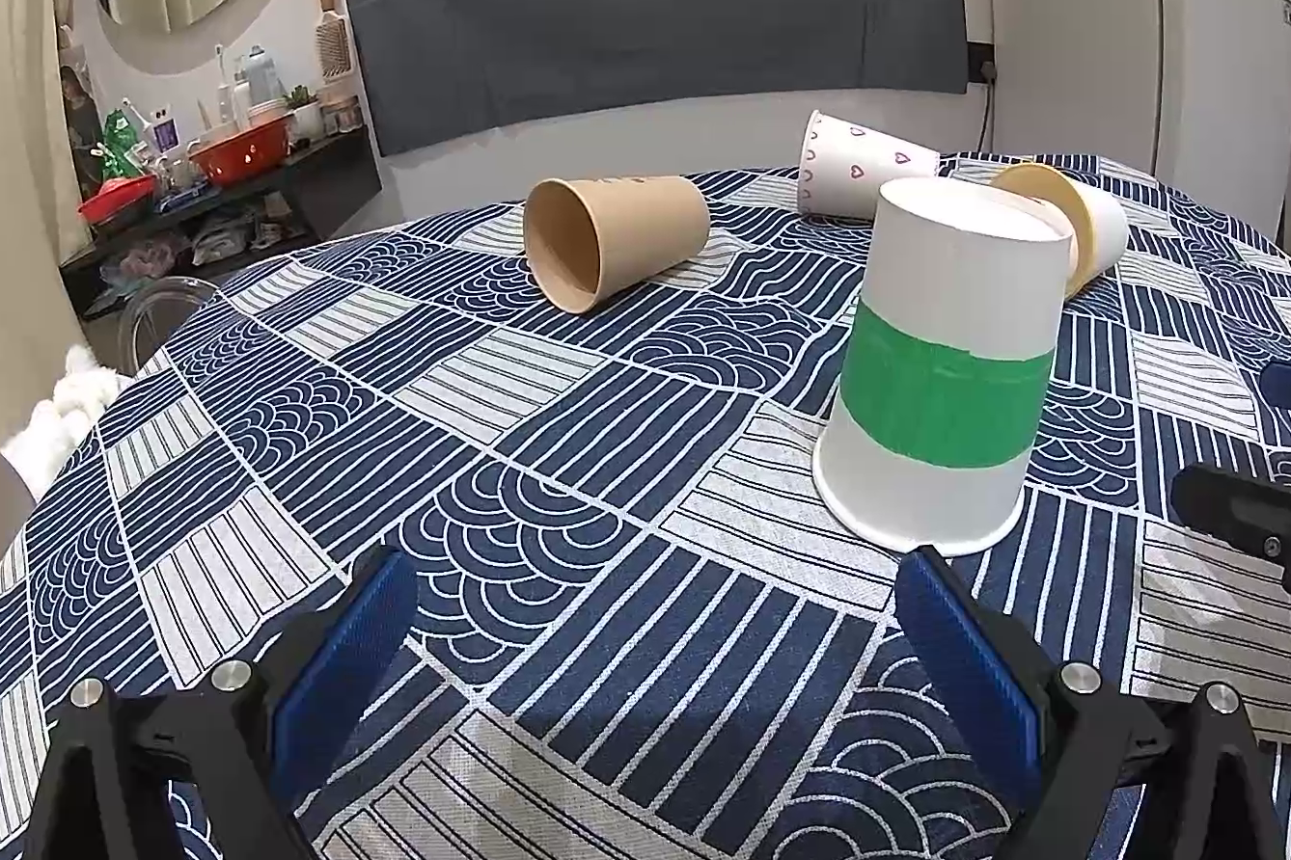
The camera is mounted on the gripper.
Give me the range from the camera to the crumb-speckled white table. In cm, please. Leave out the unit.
No crumb-speckled white table visible.
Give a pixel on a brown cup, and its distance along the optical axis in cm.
(616, 238), 27.4 cm
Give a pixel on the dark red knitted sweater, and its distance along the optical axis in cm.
Not in this picture.
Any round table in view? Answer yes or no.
Yes.
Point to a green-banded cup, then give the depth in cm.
(940, 363), 12.9 cm
